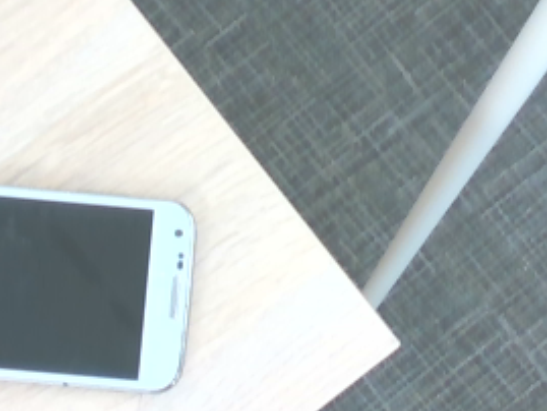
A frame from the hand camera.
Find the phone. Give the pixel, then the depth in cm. (13, 285), 42.7 centimetres
